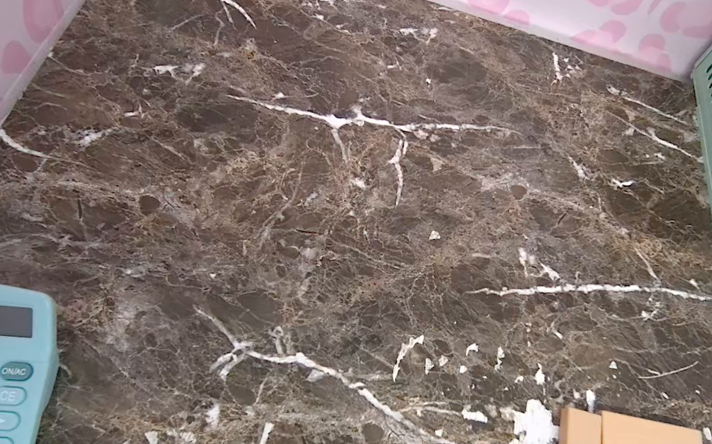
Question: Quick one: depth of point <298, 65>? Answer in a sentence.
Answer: It's about 49.7 centimeters away.

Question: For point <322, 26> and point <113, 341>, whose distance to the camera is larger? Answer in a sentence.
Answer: It would be point <322, 26>.

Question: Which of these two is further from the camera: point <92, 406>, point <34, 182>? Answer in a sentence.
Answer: Point <34, 182> is further away.

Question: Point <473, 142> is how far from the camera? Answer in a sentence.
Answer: Point <473, 142> sits about 47.2 centimeters away.

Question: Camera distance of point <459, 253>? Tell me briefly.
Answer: Estimated at 41.2 centimeters.

